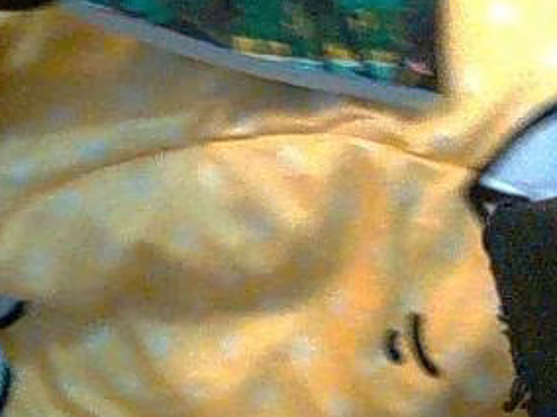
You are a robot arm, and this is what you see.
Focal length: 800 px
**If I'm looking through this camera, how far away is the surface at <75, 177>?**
30.2 cm

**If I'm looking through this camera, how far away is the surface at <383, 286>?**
31.9 cm

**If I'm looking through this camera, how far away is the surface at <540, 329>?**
9.8 cm

